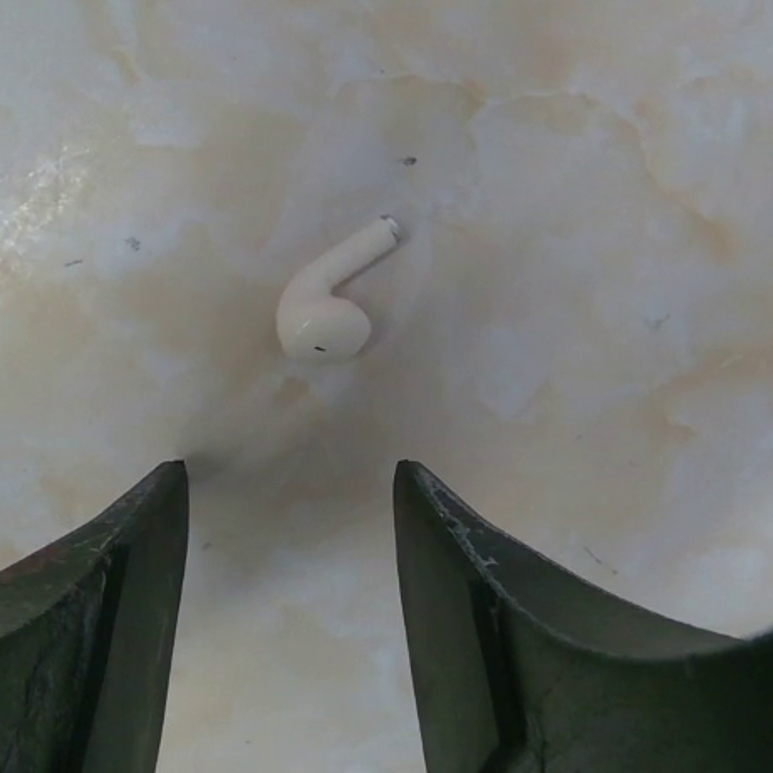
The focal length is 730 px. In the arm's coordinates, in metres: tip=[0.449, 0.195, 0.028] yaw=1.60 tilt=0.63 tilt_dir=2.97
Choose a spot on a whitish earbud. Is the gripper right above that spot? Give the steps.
Whitish earbud: at (322, 324)
Going straight down, the gripper lands at: (287, 463)
Gap right in the picture ~ 0.007 m
Gap up in the picture ~ 0.030 m
Picture right, in the arm's axes = (cos(yaw), sin(yaw)) = (cos(1.60), sin(1.60)) = (-0.029, 1.000)
Picture up, in the arm's axes = (-sin(yaw), cos(yaw)) = (-1.000, -0.029)
Move = gap right * picture right + gap up * picture up = 0.007 * (-0.029, 1.000) + 0.030 * (-1.000, -0.029) = (-0.030, 0.006) m
Target = tip + move = (0.449, 0.195) + (-0.030, 0.006) = (0.419, 0.201) m
Distance to move = sqrt((-0.030)**2 + 0.006**2) = 0.031 m
Lined up (within 0.02 m)? 0.031 >= 0.02, so no
